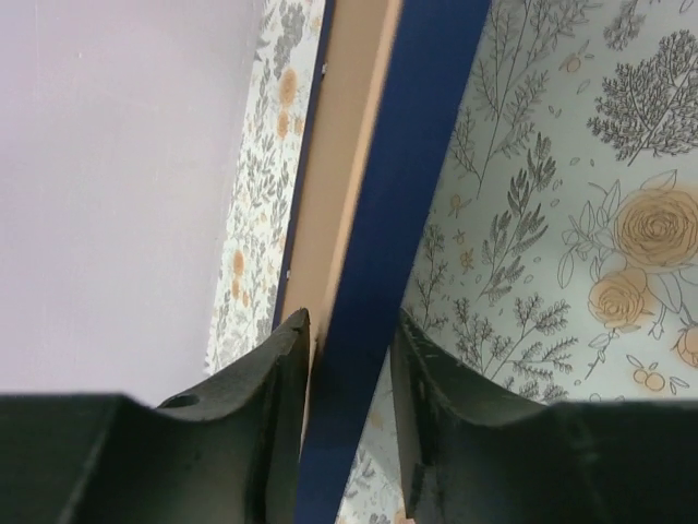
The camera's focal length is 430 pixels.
sensor-to-pixel (345, 401) distance: 0.127m
closer to viewer pixel (59, 350) vs pixel (350, 389): Pixel (350, 389)
pixel (105, 251)/pixel (75, 124) farther from lens: Pixel (105, 251)
d(pixel (345, 401), pixel (105, 251)): 0.602m
pixel (75, 124)–pixel (59, 350) distance: 0.345m
